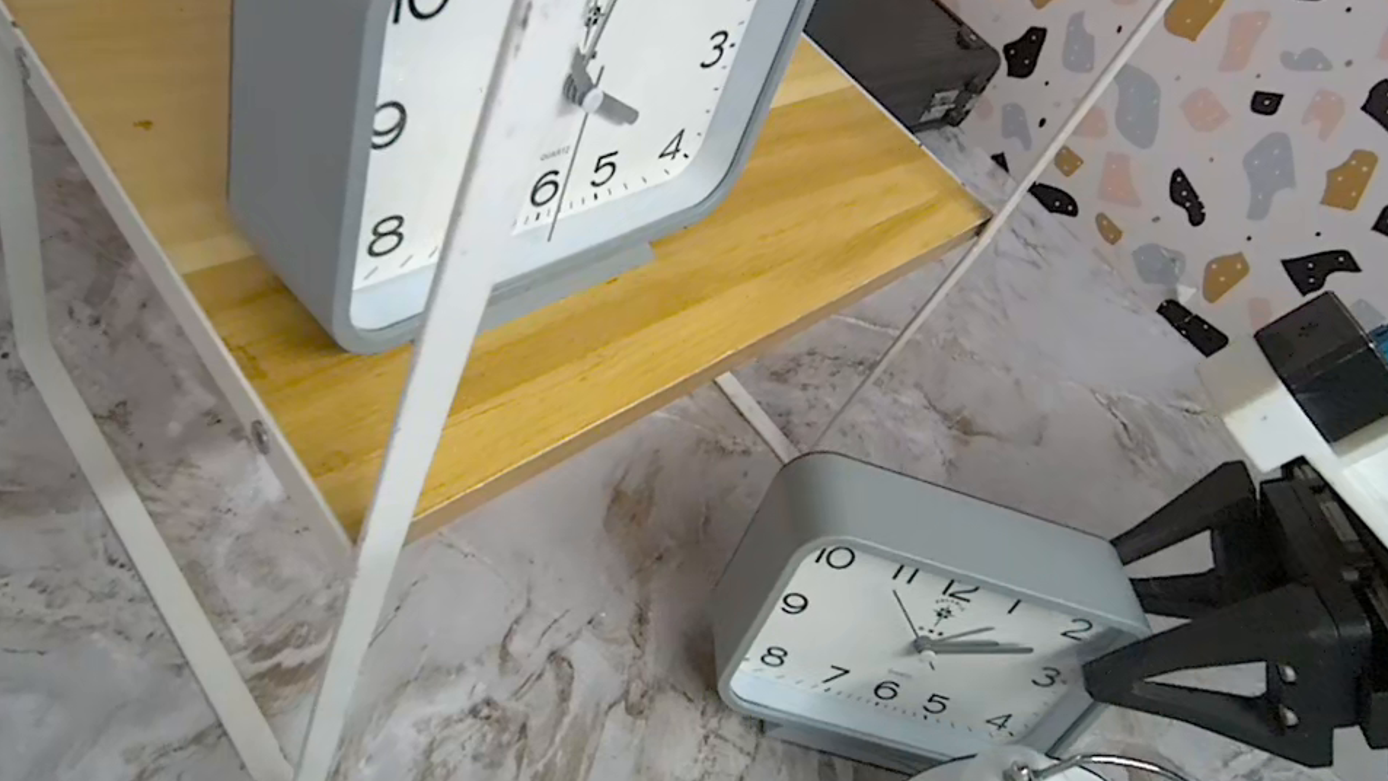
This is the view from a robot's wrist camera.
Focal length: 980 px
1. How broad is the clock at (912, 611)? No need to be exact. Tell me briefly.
About 0.14 m.
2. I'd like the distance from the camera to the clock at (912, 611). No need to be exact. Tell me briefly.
Approximately 0.35 m.
